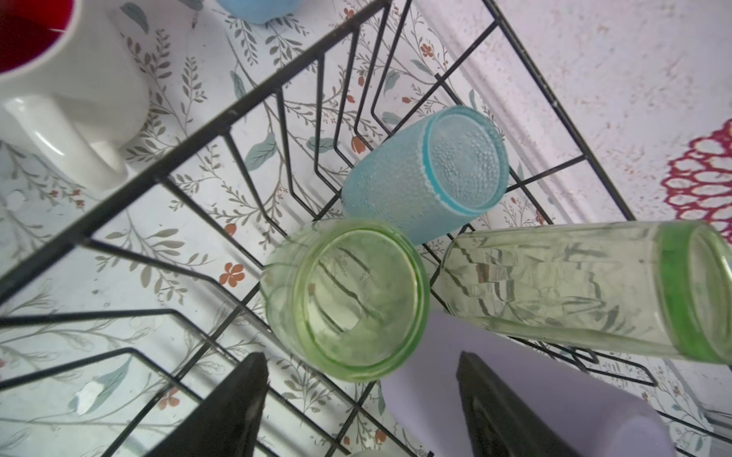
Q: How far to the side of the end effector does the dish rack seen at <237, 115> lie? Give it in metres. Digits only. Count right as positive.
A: -0.044
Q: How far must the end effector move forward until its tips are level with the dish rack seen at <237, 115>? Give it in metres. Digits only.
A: 0.039
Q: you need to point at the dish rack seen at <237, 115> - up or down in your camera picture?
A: up
